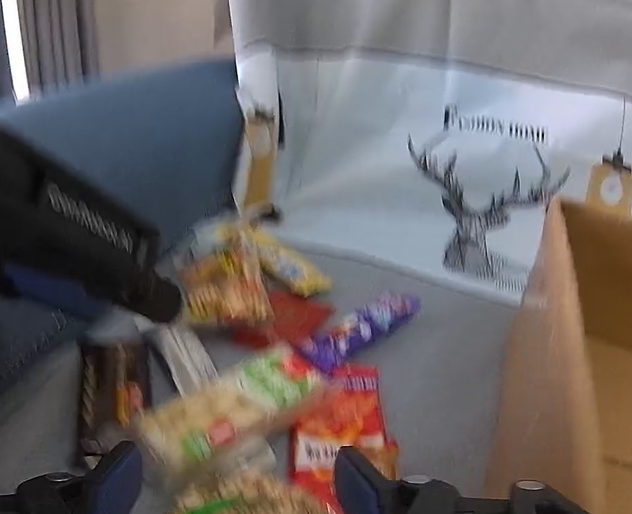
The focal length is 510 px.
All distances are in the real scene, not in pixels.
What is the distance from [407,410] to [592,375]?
5.65 inches

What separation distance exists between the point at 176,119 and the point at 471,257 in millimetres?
324

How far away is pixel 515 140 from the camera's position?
1.770 ft

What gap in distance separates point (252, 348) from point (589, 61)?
505mm

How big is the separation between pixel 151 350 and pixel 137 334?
0.087ft

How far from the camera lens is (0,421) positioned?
0.263 metres

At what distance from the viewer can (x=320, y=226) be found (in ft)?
1.854

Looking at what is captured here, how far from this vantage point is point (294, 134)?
2.048ft

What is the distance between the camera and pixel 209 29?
2.736 feet

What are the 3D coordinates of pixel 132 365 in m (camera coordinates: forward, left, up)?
(0.313, 0.118, -0.069)

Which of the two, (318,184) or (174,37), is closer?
(318,184)

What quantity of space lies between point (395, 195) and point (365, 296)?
175 mm

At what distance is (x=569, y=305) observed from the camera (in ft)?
0.668

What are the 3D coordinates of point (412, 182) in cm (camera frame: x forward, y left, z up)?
(56.9, -10.9, 8.4)

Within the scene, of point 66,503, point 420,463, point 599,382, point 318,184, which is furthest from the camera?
point 318,184

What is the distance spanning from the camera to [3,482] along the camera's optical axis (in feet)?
0.743

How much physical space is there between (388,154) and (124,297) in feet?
1.542

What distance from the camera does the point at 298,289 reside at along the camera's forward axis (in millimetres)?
420

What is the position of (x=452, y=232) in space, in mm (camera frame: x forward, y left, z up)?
(557, -152, 30)

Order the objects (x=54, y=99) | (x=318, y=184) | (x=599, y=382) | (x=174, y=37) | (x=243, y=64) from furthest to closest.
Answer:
1. (x=174, y=37)
2. (x=318, y=184)
3. (x=243, y=64)
4. (x=54, y=99)
5. (x=599, y=382)

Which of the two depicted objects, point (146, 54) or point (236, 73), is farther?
point (146, 54)

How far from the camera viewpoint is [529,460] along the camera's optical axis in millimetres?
183

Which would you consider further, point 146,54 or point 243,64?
point 146,54
